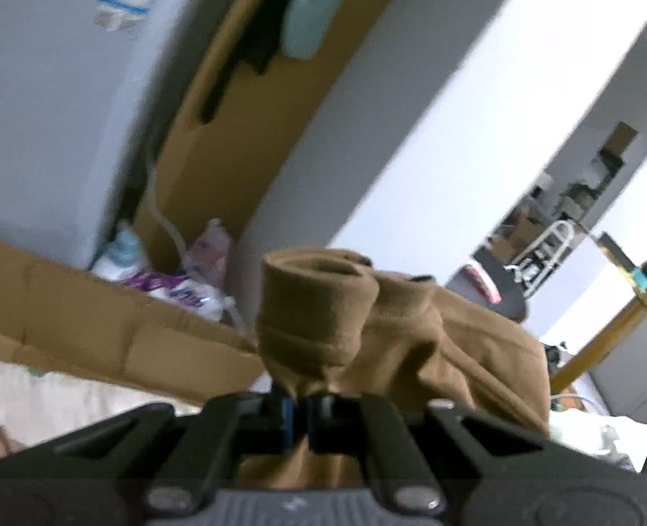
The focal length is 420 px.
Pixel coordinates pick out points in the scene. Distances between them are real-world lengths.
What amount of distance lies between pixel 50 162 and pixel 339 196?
17.45 inches

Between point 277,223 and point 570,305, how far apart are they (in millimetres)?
1782

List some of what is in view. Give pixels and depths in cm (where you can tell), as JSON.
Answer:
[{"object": "tall cardboard sheet", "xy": [253, 115], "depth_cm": 75.8}, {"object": "grey wrapped appliance", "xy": [33, 73], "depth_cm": 42.0}, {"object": "brown garment", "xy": [353, 323]}]

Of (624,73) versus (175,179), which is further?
(624,73)

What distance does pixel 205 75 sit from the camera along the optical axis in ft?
2.134

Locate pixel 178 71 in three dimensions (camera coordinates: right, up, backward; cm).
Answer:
(-26.1, 35.4, -67.5)

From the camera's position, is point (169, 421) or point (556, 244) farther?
point (556, 244)

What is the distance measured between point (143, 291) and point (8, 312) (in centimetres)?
28.3

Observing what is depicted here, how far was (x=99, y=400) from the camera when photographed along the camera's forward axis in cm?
59.7

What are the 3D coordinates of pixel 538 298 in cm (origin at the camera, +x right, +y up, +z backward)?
(118.1, -18.4, -206.2)

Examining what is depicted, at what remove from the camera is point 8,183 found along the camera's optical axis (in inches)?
19.69

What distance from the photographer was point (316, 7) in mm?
606

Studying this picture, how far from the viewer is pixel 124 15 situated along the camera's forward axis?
41.4cm

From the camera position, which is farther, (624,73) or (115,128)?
(624,73)

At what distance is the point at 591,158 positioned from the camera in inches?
114.11

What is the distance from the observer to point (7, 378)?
0.507 meters

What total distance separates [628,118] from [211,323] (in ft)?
11.539

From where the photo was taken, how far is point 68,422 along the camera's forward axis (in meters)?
0.535
